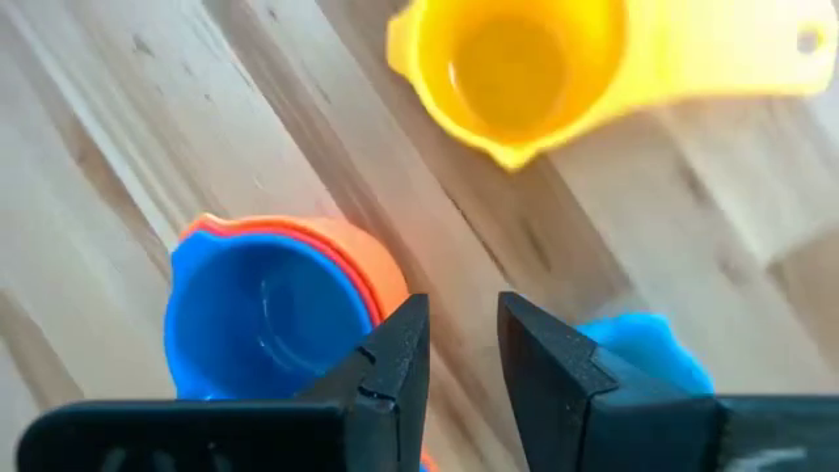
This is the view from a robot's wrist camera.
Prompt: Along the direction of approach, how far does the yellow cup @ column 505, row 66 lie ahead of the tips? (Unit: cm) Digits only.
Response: 9.3

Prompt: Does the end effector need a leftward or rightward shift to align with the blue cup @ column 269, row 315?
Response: left

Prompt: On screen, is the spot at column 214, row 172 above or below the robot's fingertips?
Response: above

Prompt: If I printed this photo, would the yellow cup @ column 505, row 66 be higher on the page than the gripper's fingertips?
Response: yes

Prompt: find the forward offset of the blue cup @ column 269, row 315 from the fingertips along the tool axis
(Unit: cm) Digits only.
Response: 6.0

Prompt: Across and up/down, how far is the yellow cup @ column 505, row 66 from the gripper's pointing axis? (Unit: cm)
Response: right by 2.0, then up by 6.1

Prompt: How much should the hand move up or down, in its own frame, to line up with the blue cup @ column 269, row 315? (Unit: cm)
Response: down by 3.8

